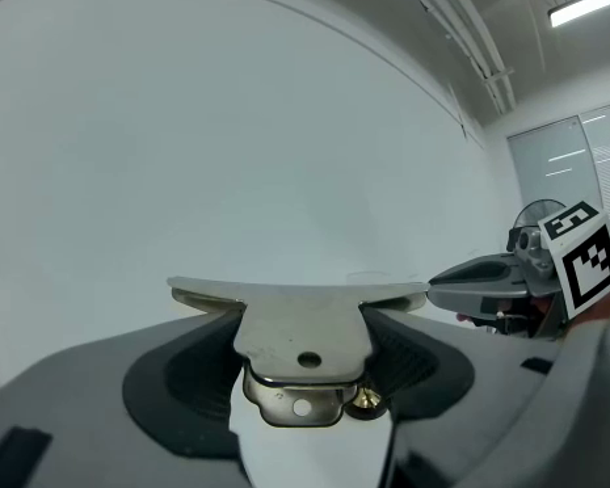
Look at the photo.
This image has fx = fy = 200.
- distance from camera to the clip at (294,335)?
- About 80 mm.
- For the surface at (457,236) and the surface at (190,320), how much farther from the camera is the first?
- About 940 mm.
- Find the distance between the surface at (168,198) and the camera.
- About 334 mm.
- Give me the range from the camera to the surface at (273,89).
- About 438 mm.
